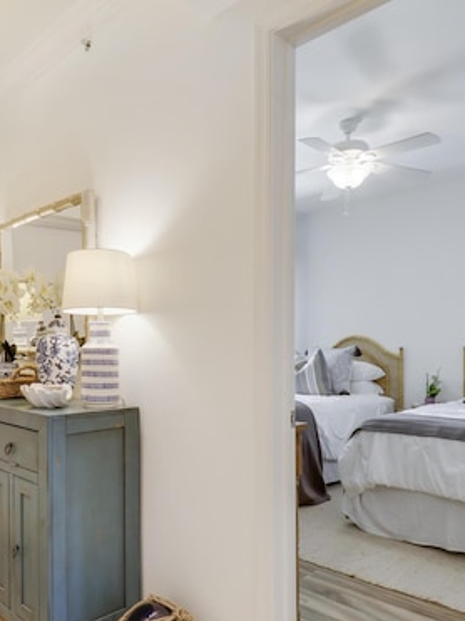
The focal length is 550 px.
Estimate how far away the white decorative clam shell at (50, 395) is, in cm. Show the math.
Edge pixels: (21, 394), (72, 396)
Actual size ≈ 19.6 cm
Size in pixels = sqrt((72 - 21)^2 + (396 - 394)^2) = 51 px
Distance = focal length * actual size / size in pixels = 550 * 19.6 / 51 = 211.4 cm
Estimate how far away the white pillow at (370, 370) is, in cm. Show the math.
Edge pixels: (351, 372), (385, 373)
Actual size ≈ 34.0 cm
Size in pixels = sqrt((385 - 351)^2 + (373 - 372)^2) = 34 px
Distance = focal length * actual size / size in pixels = 550 * 34.0 / 34 = 550.0 cm
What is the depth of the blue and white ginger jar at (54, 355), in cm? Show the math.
Edge pixels: (60, 315), (55, 384)
Actual size ≈ 29.3 cm
Size in pixels = sqrt((60 - 55)^2 + (384 - 315)^2) = 69 px
Distance = focal length * actual size / size in pixels = 550 * 29.3 / 69 = 233.6 cm
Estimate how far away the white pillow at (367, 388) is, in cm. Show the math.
Edge pixels: (350, 387), (382, 388)
Actual size ≈ 31.6 cm
Size in pixels = sqrt((382 - 350)^2 + (388 - 387)^2) = 32 px
Distance = focal length * actual size / size in pixels = 550 * 31.6 / 32 = 543.1 cm
